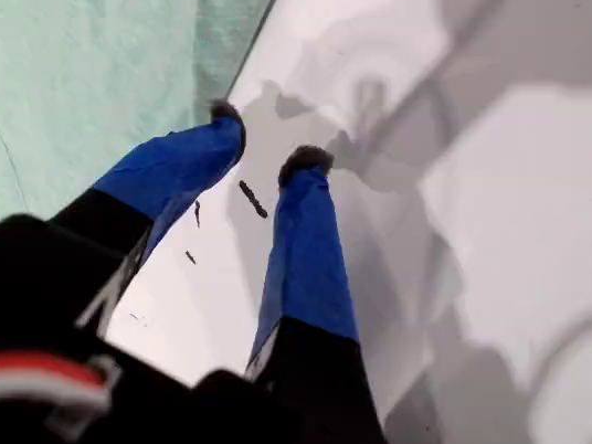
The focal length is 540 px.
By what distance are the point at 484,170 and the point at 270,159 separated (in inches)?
2.82

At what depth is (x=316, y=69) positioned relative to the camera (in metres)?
0.174

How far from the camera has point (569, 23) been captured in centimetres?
13.8

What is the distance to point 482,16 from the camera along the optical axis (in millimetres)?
147

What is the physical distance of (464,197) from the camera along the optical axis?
16.0 cm

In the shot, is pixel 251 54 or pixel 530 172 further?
pixel 251 54

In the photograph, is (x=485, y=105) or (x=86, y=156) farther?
(x=86, y=156)

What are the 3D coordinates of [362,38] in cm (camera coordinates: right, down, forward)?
(2.0, -5.6, 16.4)

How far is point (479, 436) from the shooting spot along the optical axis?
6.83 inches

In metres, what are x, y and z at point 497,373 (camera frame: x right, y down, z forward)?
(0.061, 0.046, 0.167)

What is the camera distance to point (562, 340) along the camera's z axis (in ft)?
0.511

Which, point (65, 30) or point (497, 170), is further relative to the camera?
point (65, 30)

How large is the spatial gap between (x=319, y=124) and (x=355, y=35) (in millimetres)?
29

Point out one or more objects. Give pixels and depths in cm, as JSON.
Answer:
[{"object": "shirt", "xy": [80, 46], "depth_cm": 22.0}]

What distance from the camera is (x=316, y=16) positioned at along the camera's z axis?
0.170 meters

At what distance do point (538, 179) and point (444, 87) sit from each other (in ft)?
0.119

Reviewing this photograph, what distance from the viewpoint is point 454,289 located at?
16.8 centimetres

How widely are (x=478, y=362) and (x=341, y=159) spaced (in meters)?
0.076
